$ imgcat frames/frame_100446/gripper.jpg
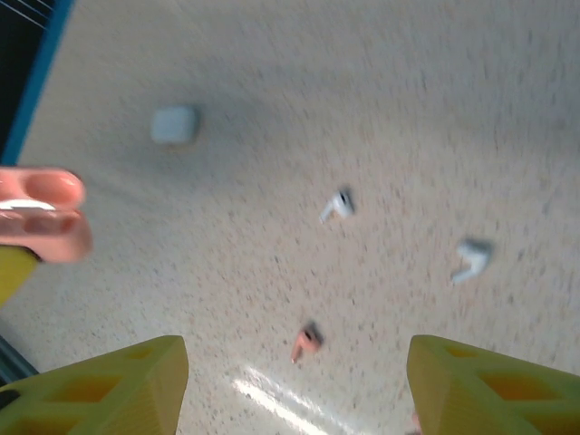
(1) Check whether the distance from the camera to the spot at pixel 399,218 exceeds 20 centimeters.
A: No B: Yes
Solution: B
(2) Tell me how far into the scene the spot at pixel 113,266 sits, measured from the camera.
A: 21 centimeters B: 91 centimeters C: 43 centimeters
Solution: C
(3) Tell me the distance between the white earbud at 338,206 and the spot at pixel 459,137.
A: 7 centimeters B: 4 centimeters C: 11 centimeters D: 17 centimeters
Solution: C
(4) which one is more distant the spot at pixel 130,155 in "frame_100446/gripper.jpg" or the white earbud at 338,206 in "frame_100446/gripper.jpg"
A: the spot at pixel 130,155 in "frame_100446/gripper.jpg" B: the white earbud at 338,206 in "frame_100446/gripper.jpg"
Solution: A
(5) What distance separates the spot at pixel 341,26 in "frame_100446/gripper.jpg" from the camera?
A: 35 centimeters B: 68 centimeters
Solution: A
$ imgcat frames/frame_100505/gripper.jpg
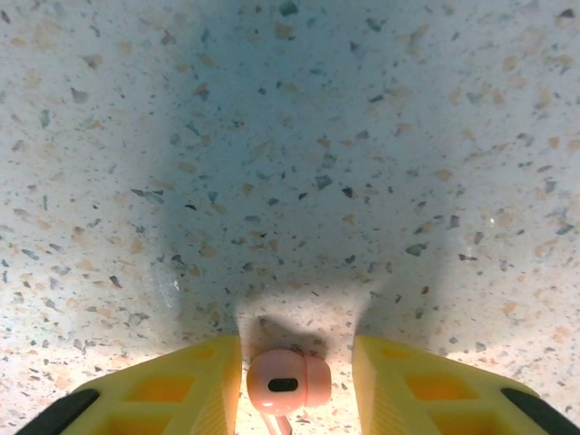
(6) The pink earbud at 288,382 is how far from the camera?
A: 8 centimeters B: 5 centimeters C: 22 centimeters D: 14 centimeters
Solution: A
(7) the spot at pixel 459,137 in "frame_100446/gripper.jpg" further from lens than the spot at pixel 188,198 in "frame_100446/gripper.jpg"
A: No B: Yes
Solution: A
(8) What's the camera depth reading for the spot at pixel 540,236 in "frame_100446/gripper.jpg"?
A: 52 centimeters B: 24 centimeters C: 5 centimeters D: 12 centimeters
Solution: B
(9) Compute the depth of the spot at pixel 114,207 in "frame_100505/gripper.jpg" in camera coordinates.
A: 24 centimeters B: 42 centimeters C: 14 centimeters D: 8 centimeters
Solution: D
